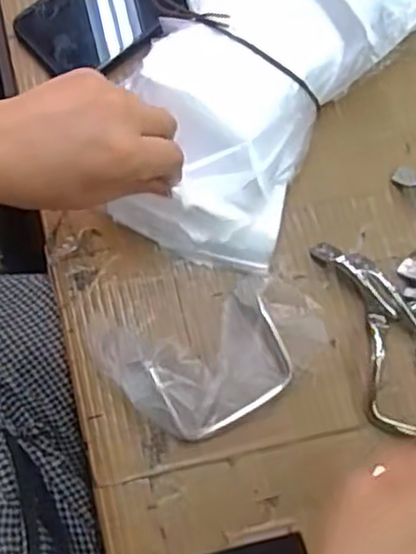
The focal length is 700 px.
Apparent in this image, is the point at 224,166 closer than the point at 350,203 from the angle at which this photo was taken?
Yes

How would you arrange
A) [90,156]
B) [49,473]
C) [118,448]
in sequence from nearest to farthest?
[90,156], [118,448], [49,473]

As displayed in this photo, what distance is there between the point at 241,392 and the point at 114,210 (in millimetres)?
145

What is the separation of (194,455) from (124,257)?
135 mm

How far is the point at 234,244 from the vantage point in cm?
46.9

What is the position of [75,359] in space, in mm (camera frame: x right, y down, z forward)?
(-87, 54, 458)

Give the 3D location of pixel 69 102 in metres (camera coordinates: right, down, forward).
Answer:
(-0.074, -0.093, 0.363)

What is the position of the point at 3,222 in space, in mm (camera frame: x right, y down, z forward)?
(-364, -96, 1219)

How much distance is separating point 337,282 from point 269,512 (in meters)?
0.155

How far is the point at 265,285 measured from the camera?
1.549ft

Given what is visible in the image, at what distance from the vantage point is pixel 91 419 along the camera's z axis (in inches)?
17.63

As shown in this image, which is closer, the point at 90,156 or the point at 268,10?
the point at 90,156

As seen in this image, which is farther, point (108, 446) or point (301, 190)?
point (301, 190)

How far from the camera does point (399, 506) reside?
0.327 meters

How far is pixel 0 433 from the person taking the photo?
451mm

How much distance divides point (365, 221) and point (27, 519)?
298 mm

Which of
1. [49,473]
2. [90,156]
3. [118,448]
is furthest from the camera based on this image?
[49,473]

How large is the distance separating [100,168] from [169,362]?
0.140m

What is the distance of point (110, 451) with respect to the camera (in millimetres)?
444

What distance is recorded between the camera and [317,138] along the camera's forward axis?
1.659 feet

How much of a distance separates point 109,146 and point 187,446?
0.199 metres

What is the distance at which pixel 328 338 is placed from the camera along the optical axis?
47.0cm

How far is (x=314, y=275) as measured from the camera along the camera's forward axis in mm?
485
